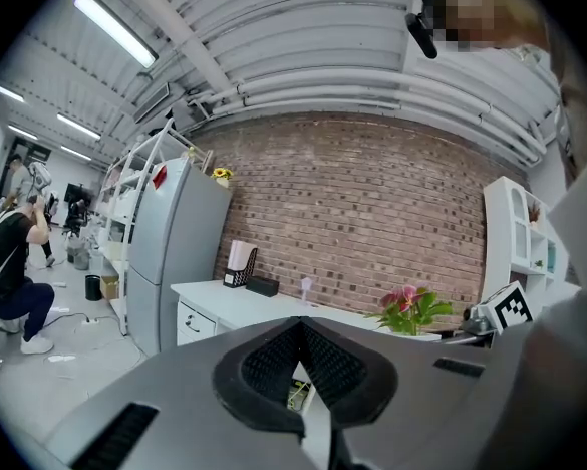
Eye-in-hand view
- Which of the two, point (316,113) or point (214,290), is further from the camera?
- Point (316,113)
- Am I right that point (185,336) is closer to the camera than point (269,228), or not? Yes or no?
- Yes
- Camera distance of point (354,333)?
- Roughly 7.8 centimeters
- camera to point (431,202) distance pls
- Roughly 94.2 centimeters
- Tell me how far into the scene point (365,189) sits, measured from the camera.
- Roughly 110.9 centimeters
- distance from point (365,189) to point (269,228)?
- Roughly 85.3 centimeters
